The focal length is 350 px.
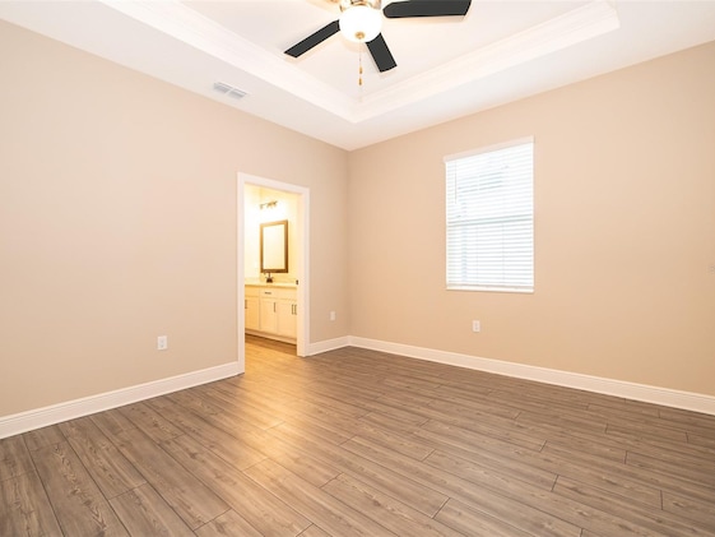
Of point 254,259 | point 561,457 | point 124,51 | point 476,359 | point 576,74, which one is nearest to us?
point 561,457

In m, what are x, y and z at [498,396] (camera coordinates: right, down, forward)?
(1.25, 1.13, 3.14)

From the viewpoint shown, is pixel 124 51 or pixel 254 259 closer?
pixel 124 51

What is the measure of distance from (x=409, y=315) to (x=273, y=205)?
3116mm

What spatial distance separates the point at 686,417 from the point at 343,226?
398 centimetres

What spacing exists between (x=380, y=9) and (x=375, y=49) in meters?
0.31

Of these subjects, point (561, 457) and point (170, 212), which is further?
point (170, 212)

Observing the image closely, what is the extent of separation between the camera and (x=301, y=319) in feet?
14.9

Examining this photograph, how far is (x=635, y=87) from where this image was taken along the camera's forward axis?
304 centimetres

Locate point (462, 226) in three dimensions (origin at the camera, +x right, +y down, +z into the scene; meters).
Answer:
(1.20, -0.48, 4.08)

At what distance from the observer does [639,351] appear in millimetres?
3031

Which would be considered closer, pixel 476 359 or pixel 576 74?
pixel 576 74

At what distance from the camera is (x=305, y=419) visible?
2.64 meters

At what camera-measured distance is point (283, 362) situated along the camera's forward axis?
13.7 feet

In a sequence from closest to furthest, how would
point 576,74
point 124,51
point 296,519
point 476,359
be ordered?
point 296,519 → point 124,51 → point 576,74 → point 476,359

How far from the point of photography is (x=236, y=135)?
3732 millimetres

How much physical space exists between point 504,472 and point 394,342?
2707 millimetres

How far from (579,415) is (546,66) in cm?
286

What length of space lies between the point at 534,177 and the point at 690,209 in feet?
3.92

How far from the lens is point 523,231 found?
3.65 metres

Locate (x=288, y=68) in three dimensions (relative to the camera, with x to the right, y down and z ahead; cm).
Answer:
(-66, -191, 333)

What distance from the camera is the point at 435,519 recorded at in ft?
5.20

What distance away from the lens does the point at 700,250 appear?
279 centimetres
